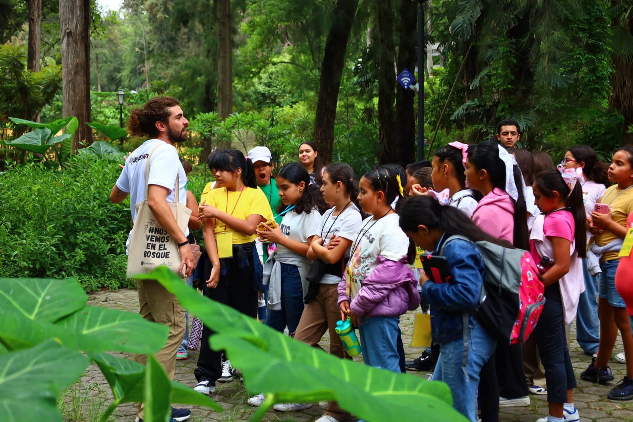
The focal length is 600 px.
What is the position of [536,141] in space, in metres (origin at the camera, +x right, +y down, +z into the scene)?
(4.15, -1.32, 11.44)

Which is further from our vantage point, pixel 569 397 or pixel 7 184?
pixel 7 184

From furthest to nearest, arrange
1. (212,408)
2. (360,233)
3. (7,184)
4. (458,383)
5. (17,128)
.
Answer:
1. (17,128)
2. (7,184)
3. (360,233)
4. (458,383)
5. (212,408)

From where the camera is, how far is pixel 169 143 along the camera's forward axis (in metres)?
3.97

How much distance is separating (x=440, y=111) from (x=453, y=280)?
39.9 ft

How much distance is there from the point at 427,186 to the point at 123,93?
24478 mm

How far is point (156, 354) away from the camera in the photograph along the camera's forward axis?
3.65 m

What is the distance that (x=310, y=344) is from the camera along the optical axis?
14.1ft

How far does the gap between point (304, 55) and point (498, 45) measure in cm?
1133

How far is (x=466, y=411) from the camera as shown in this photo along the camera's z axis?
299 centimetres

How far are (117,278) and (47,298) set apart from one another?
797 centimetres

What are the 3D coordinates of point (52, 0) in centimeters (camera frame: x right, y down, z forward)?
(-1023, -819, 2320)

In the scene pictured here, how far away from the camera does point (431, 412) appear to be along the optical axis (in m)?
1.02

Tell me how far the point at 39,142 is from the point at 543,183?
1034 cm

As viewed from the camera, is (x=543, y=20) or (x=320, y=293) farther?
(x=543, y=20)

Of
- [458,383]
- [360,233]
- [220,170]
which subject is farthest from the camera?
[220,170]

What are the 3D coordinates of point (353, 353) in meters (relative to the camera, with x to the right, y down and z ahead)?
(0.23, 0.88, 3.71)

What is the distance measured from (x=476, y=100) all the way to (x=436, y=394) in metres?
11.4

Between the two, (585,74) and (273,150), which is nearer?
(585,74)

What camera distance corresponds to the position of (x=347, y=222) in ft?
13.4

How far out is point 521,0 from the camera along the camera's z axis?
9.00 meters

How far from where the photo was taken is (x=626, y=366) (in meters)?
4.64

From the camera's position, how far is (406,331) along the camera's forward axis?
663 cm
